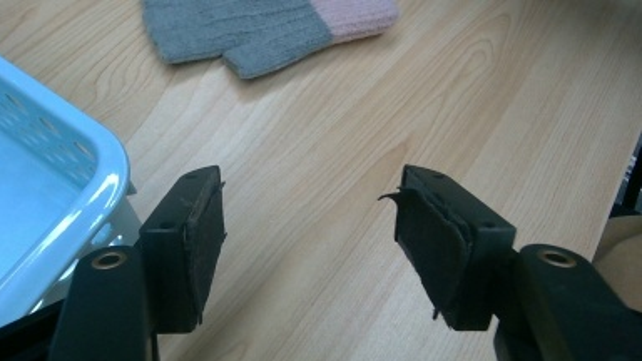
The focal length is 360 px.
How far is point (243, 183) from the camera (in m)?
0.195
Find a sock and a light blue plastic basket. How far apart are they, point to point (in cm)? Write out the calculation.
Sock: pixel (264, 32), depth ≈ 22.9 cm
Light blue plastic basket: pixel (32, 176), depth ≈ 18.1 cm
Offset in the image plane ≈ 14.7 cm
Depth offset = 22.9 - 18.1 = 4.8 cm
Straight-line distance = √(offset in the image plane² + depth offset²) = √(14.7² + 4.8²) = 15.5 cm
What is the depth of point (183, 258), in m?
0.077
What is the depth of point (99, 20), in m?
0.227
